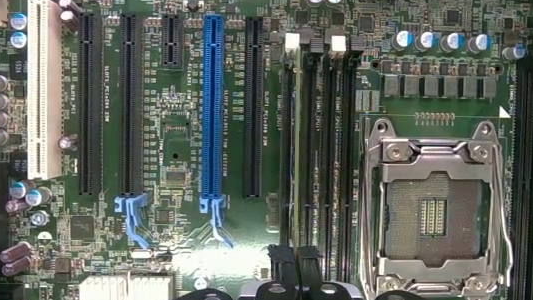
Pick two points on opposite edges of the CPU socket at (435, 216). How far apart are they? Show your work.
Actual size ≈ 8.3 cm
Endpoints: (433, 295), (438, 138)
Apparent size = √((438 − 433)² + (295 − 138)²) = 157 px
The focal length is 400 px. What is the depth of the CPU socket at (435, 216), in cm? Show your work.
Depth = focal length × actual size ÷ apparent size = 400 × 8.3 ÷ 157 = 21.1 cm
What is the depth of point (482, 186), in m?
0.207
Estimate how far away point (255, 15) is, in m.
0.202
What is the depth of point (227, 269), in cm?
20.6
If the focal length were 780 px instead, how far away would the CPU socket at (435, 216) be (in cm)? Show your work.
Depth = focal length × actual size ÷ apparent size = 780 × 8.3 ÷ 157 = 41.2 cm
